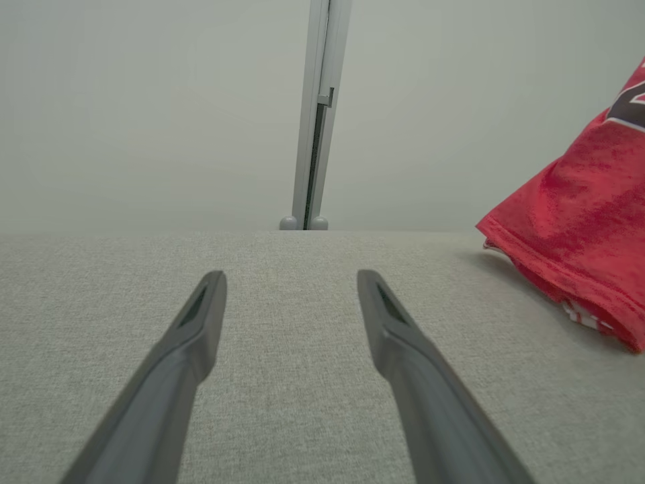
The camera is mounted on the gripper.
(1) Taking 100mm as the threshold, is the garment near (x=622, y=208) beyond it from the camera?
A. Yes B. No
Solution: A.
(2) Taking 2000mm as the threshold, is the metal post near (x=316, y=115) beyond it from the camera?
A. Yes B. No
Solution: B.
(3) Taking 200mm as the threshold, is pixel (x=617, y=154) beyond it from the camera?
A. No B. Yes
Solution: B.
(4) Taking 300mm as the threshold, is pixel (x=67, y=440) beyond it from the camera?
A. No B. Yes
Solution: A.
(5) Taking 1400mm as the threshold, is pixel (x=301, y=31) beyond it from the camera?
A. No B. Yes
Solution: A.
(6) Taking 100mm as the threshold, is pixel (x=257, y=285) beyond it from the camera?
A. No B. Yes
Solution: B.
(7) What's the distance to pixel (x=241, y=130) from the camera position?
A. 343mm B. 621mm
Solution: B.
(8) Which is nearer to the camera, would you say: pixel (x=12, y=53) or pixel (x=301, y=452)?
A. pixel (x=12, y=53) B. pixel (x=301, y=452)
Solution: B.
